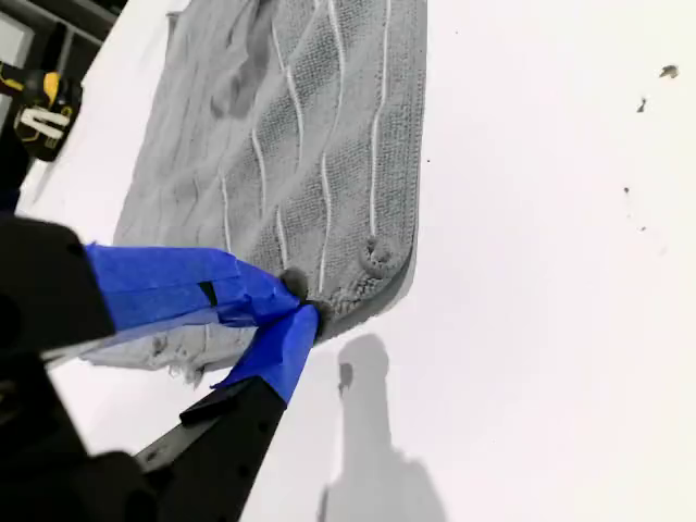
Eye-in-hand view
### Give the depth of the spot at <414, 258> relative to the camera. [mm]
156 mm

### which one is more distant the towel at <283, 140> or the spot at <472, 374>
the towel at <283, 140>

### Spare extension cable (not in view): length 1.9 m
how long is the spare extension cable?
1.9 m

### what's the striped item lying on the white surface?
A towel or cloth

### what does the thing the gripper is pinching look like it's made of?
It looks like a woven or knitted fabric.

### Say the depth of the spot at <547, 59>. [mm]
142 mm

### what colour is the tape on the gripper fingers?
Blue

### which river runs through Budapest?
The Danube runs through Budapest.

